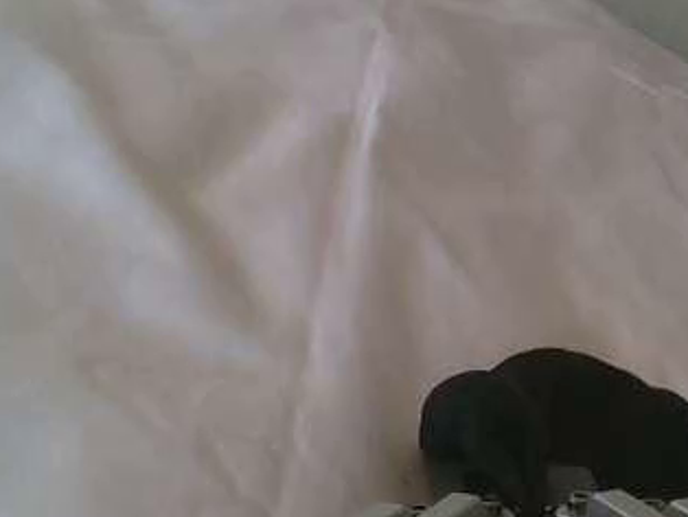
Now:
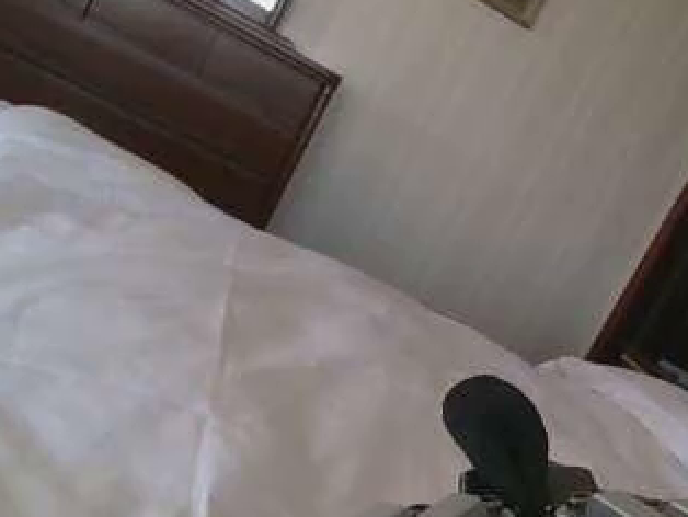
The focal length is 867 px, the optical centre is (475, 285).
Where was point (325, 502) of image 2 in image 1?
[532, 161]
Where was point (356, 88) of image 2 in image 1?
out of view
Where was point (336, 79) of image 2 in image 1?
out of view
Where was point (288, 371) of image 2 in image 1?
[478, 26]
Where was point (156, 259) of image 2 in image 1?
out of view
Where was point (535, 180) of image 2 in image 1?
out of view
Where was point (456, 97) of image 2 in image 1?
out of view
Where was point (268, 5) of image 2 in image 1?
out of view
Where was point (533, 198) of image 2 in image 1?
out of view
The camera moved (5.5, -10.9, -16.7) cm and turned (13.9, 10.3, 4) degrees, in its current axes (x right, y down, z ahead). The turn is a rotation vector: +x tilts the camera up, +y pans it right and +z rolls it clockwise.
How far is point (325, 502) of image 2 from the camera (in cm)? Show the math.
In image 1: (532, 161)
Lens distortion: small
Without the rotation = (532, 161) rotated by (-13.9, -10.3, -4) degrees = (374, 375)
Disparity in y = 375 − 502 = -127 px
Pixels from centre = 375 − 285 = 90 px
Depth = (focal length × move down − pixels from centre × move ahead) ÷ disparity = (867 × (-10.9) − 90 × (-16.7)) ÷ (-127) = (-9450.3 − (-1503)) ÷ (-127) = -7947.3 ÷ (-127) = 62.6 cm
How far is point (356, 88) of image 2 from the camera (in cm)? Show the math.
In image 1: out of view, so can't triangulate
Estimated depth ≈ 329.8 cm
